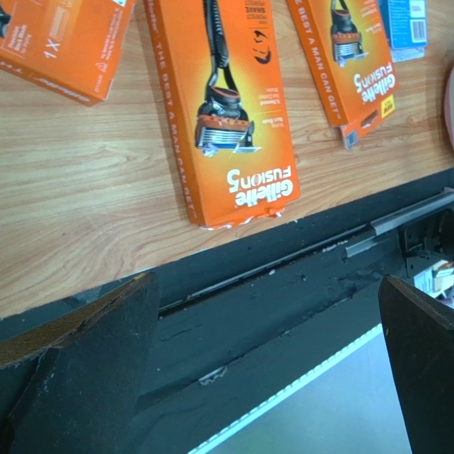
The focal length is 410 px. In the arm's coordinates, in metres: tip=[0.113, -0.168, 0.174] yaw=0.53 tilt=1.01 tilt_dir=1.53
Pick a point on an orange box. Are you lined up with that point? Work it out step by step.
Orange box: at (210, 33)
Where the gripper would land if it went straight down: (107, 242)
Offset right in the picture ≈ 0.066 m
Offset up in the picture ≈ 0.148 m
Picture right, in the arm's axes = (cos(yaw), sin(yaw)) = (cos(0.53), sin(0.53)) = (0.863, 0.506)
Picture up, in the arm's axes = (-sin(yaw), cos(yaw)) = (-0.506, 0.863)
Move = offset right × picture right + offset up × picture up = 0.066 × (0.863, 0.506) + 0.148 × (-0.506, 0.863) = (-0.018, 0.161) m
New position = tip + move = (0.113, -0.168) + (-0.018, 0.161) = (0.095, -0.007) m
Length of the move = √((-0.018)² + 0.161²) = 0.162 m
Lined up (within 0.02 m)? 0.162 ≥ 0.02, so no
